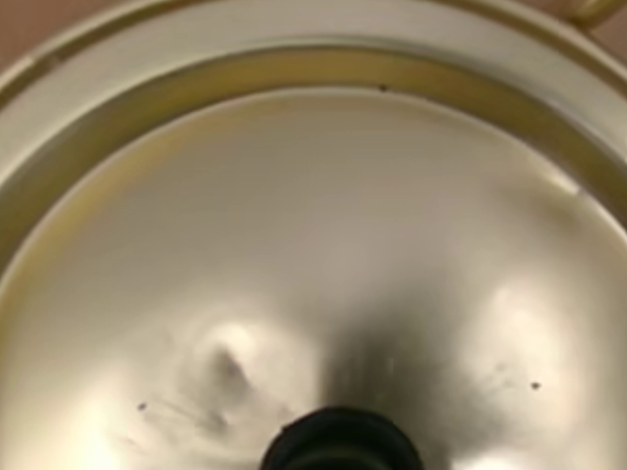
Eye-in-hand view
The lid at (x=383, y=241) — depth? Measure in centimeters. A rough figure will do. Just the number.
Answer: 14
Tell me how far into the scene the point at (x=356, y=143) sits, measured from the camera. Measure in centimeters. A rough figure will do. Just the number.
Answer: 14
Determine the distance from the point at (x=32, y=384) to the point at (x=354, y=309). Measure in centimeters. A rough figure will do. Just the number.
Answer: 6
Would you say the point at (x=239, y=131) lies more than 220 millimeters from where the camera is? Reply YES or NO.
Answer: NO
